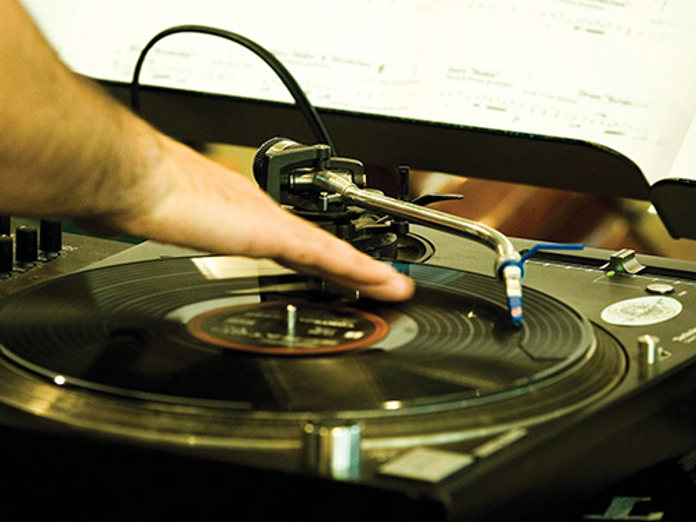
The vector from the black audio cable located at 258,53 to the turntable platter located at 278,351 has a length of 34.4 centimeters.
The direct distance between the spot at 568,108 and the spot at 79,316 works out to 43.8 centimeters.
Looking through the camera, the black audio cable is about 131.0 centimeters away.
